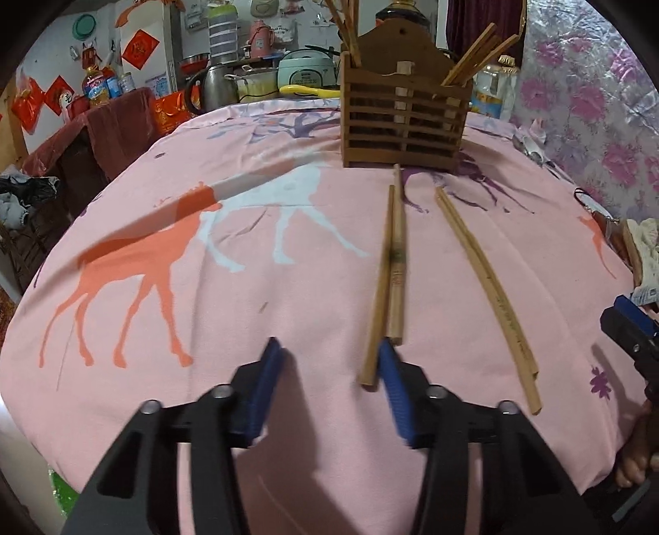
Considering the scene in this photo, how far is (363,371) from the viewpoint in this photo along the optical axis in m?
0.117

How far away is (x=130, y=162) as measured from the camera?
3.966ft

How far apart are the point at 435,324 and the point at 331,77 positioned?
935mm

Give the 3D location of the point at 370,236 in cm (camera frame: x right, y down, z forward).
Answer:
(2.9, -3.3, 18.5)

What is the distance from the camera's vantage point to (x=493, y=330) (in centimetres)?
13.1

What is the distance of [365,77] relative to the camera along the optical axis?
0.634 ft

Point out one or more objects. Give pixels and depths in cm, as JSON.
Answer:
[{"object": "holder", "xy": [405, 119], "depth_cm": 22.7}]

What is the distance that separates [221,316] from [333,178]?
17.7cm

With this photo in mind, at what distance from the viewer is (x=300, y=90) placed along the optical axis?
63.9 cm

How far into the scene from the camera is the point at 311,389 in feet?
0.364

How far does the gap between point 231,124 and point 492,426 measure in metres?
0.582

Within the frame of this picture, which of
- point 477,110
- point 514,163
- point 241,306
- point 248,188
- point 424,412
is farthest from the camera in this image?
point 477,110

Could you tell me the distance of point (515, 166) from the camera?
0.320 metres

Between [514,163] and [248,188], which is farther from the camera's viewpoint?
[514,163]

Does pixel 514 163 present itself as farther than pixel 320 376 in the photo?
Yes

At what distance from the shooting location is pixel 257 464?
0.085m

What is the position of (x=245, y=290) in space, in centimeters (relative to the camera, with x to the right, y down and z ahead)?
(-5.2, 0.6, 14.9)

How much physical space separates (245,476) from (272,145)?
0.357 m
